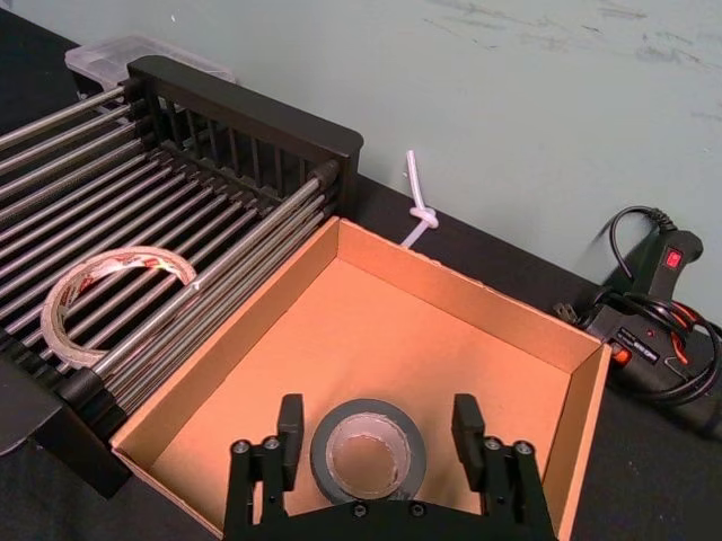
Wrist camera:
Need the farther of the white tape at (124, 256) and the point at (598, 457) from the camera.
the white tape at (124, 256)

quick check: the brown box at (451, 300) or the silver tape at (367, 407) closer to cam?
the silver tape

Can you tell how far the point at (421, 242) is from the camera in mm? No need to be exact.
369 mm

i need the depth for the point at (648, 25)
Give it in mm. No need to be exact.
247 mm

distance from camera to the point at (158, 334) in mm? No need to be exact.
214 mm

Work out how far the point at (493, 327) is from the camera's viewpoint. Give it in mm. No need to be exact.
306 mm

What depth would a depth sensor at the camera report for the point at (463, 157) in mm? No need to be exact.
361 mm

